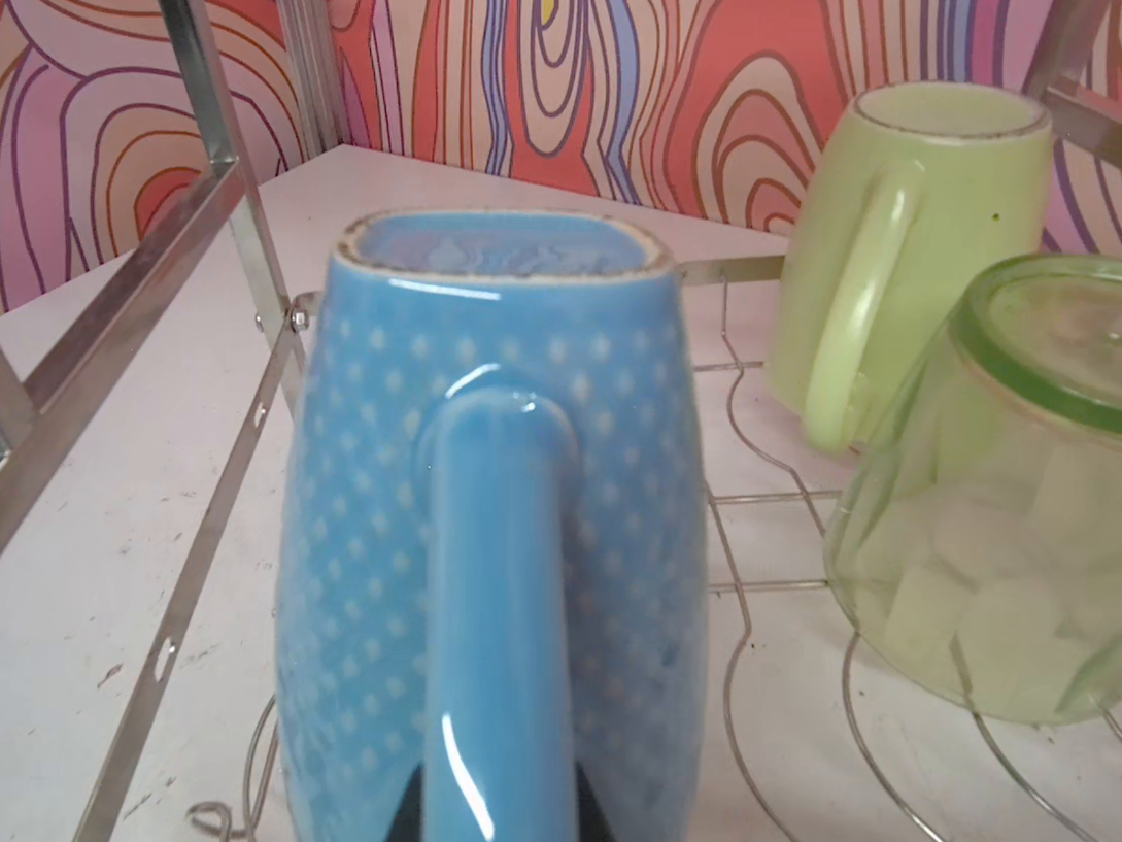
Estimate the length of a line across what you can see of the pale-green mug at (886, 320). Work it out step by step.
Real size ≈ 12.6 cm
Edges: (840, 450), (970, 85)
Apparent size = √((970 − 840)² + (450 − 85)²) = 387 px
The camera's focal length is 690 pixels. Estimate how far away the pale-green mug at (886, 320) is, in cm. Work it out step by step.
Distance = focal length × real size / apparent size = 690 × 12.6 / 387 = 22.5 cm
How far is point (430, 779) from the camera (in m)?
0.06
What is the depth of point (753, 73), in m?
0.50
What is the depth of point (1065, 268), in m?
0.17
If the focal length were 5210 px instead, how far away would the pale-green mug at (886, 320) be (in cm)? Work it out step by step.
Distance = focal length × real size / apparent size = 5210 × 12.6 / 387 = 169.6 cm
